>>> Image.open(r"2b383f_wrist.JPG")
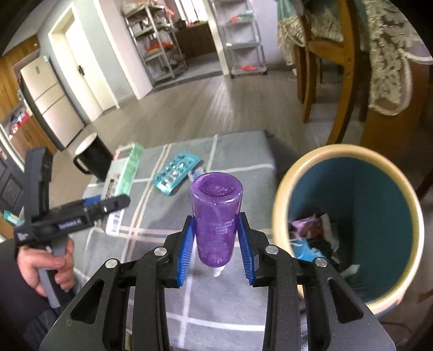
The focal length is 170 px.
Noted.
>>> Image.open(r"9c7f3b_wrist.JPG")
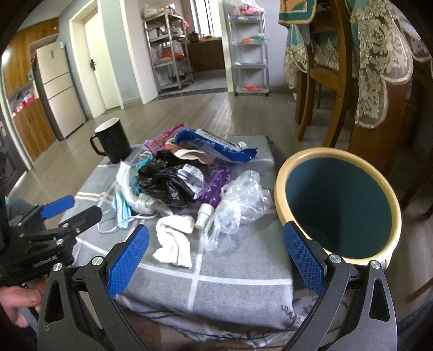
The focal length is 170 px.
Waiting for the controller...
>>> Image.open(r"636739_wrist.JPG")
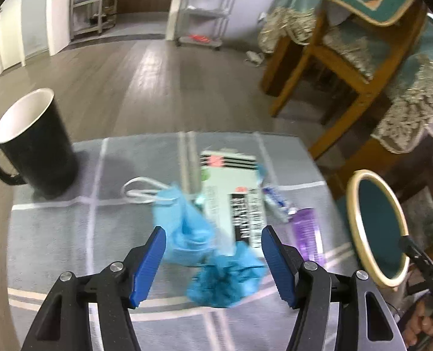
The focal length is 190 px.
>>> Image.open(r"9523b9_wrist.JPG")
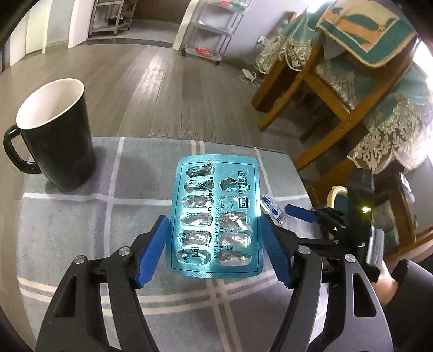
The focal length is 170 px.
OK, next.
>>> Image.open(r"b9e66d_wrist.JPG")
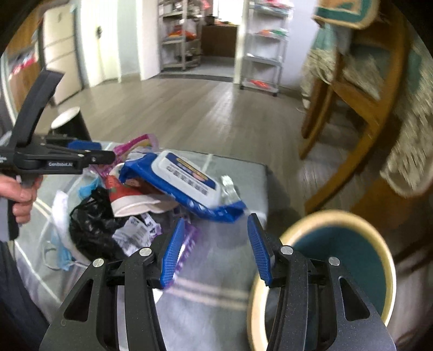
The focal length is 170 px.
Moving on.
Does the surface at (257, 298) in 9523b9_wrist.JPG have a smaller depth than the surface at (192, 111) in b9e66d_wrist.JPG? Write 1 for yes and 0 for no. 1
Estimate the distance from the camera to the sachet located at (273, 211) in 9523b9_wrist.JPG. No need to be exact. about 25 centimeters
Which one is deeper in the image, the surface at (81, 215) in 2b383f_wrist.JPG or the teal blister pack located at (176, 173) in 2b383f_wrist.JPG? the teal blister pack located at (176, 173) in 2b383f_wrist.JPG
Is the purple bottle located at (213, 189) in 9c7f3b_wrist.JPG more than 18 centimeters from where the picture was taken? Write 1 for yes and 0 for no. 1
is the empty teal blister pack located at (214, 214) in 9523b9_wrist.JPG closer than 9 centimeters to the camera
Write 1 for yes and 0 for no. 0
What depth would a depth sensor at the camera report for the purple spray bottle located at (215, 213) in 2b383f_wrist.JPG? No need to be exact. about 10 centimeters
